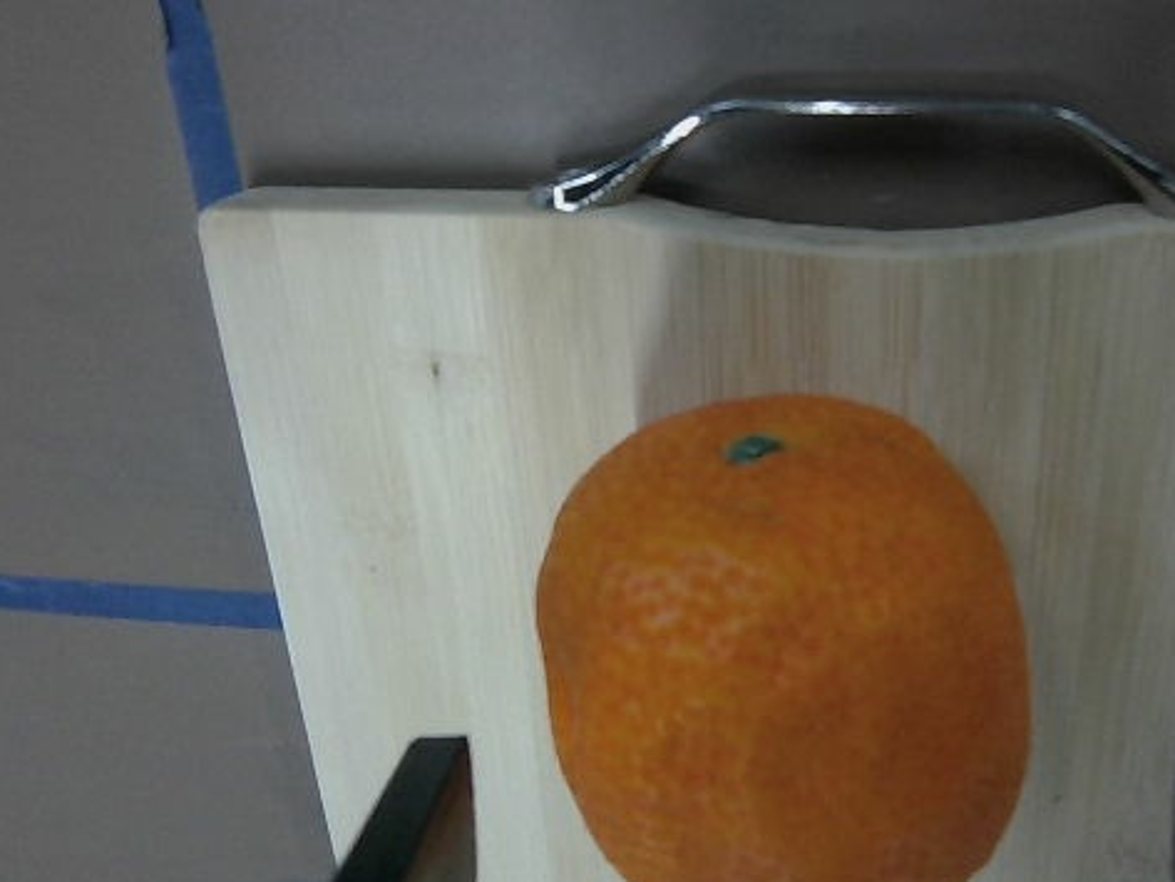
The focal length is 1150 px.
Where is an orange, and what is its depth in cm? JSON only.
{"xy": [786, 639], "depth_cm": 14.5}
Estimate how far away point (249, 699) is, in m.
0.275
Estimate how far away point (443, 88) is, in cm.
20.5
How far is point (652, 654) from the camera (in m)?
0.148
